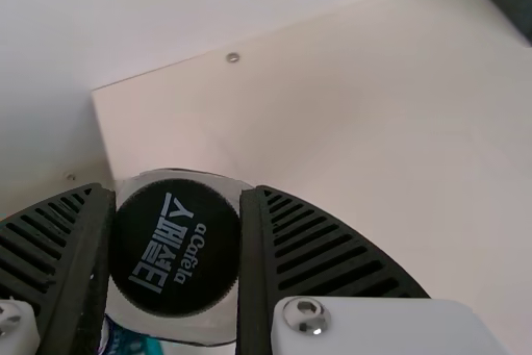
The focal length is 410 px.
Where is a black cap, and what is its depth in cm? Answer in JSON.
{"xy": [177, 230], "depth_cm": 11.3}
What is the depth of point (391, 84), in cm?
44.4
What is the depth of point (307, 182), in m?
0.406
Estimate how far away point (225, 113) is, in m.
0.447
